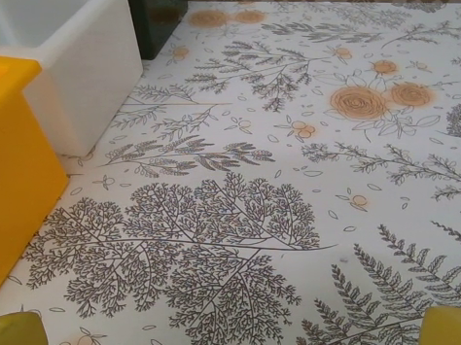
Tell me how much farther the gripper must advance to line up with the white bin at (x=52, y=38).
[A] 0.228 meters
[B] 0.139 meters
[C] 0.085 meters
B
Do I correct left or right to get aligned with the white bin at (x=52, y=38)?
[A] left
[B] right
A
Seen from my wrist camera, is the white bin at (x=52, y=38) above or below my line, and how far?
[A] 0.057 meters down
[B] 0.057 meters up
B
